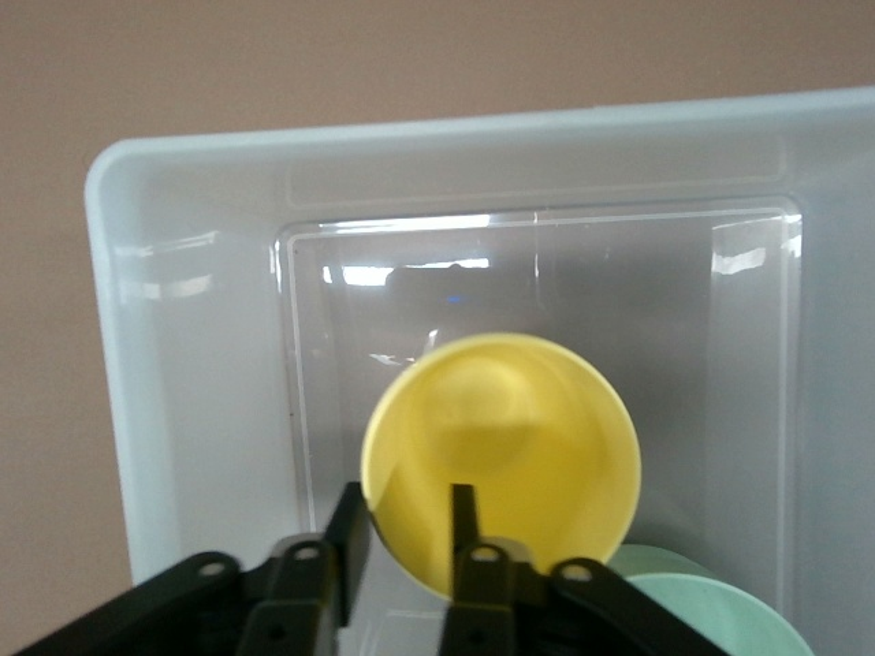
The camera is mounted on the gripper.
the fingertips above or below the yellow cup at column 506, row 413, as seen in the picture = below
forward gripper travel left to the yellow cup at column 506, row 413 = 4.6 centimeters
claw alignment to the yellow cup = right 3.6 centimeters and up 2.7 centimeters
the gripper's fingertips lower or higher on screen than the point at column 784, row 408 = lower
